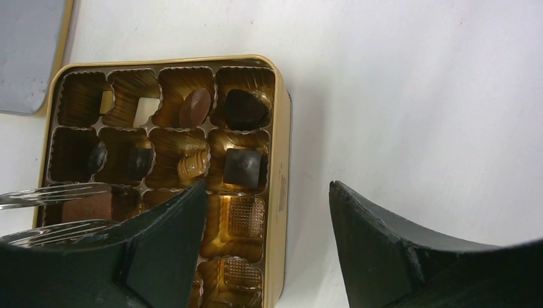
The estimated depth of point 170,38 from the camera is 25.5 cm.
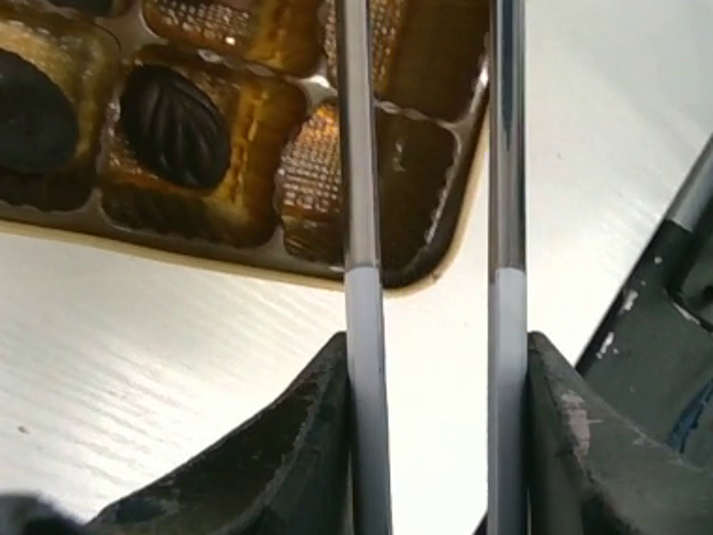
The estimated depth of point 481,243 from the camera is 28.2 cm.
